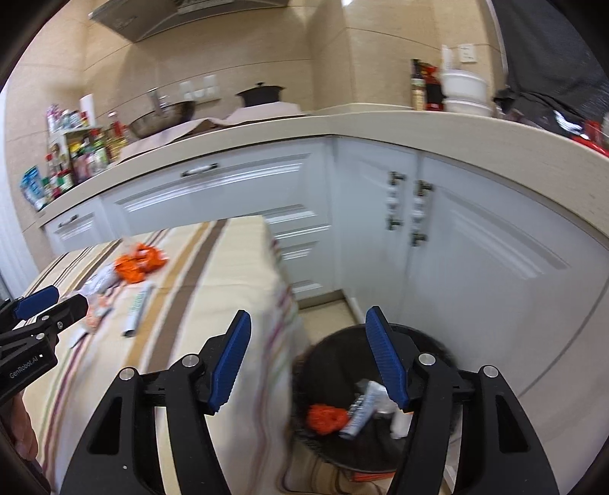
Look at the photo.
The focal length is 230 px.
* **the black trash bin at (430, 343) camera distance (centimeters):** 34.4
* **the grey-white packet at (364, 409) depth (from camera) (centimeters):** 32.8
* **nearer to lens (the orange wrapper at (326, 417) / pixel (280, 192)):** orange wrapper at (326, 417)
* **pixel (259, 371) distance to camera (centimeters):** 20.0
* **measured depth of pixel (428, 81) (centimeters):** 56.3
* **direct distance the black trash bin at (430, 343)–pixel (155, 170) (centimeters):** 81.6
